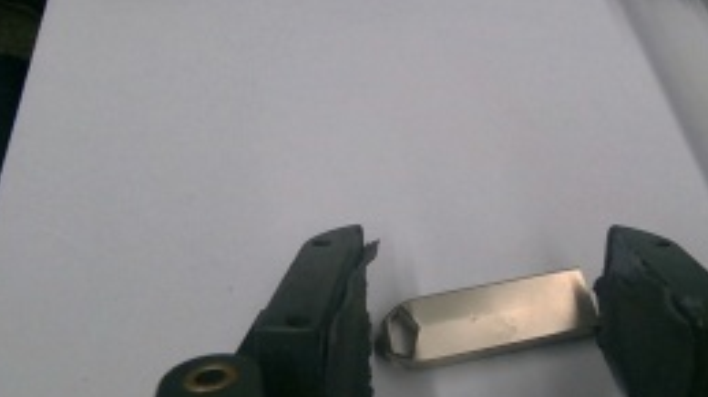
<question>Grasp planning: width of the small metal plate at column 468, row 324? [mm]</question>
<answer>About 12 millimeters.</answer>
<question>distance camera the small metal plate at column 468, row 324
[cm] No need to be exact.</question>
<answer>About 11 centimeters.</answer>
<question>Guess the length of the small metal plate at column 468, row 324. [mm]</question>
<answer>About 39 millimeters.</answer>
